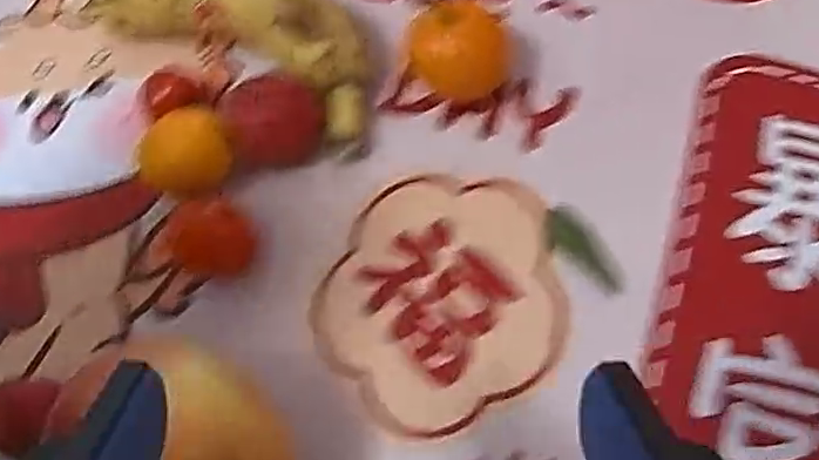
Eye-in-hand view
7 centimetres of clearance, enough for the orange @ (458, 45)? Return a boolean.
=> true
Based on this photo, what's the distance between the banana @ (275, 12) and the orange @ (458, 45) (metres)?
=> My estimate is 0.072 metres.
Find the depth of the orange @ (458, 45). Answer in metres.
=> Around 0.239 metres.
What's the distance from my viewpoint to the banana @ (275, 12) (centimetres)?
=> Estimated at 26.3 centimetres.
